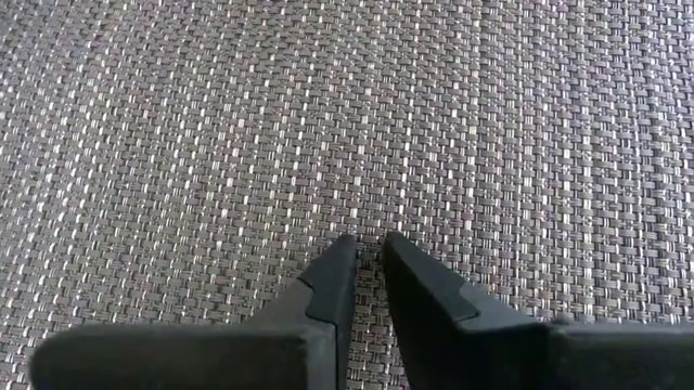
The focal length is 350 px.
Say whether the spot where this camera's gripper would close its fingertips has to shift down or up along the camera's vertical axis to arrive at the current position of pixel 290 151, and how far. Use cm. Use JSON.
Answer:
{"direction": "up", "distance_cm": 3.5}

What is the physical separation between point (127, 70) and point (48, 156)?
4.3 cm

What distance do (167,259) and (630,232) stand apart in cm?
15.5

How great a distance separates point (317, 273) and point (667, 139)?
0.431ft

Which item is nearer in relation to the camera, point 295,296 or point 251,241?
point 295,296

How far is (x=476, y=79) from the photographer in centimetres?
12.8

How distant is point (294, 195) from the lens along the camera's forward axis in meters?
0.120

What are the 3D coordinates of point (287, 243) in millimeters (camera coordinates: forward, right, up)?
(116, -20, -16)

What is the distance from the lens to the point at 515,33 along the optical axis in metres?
0.130

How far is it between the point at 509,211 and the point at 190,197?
11.0cm

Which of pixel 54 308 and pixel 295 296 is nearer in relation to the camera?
pixel 295 296

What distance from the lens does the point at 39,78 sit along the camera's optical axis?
130mm

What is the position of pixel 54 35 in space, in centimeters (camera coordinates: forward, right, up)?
(13.3, -11.3, 6.2)

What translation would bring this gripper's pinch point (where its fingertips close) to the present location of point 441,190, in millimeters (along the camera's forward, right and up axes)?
(10, 22, 21)

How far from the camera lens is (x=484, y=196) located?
118mm

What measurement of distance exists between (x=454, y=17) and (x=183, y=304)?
0.461ft

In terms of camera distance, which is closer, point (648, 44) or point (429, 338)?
point (429, 338)

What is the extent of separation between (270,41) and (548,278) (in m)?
0.128

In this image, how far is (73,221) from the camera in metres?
0.123

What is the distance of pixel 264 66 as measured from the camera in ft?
0.427

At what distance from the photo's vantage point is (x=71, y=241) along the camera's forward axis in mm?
121

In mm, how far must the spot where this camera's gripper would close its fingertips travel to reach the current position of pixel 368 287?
11

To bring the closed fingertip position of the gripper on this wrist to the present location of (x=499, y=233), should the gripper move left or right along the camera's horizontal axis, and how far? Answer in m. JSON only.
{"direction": "right", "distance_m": 0.040}

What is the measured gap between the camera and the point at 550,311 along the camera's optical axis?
0.361 ft

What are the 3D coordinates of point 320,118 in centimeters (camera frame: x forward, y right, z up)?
(12.7, -1.0, 2.8)
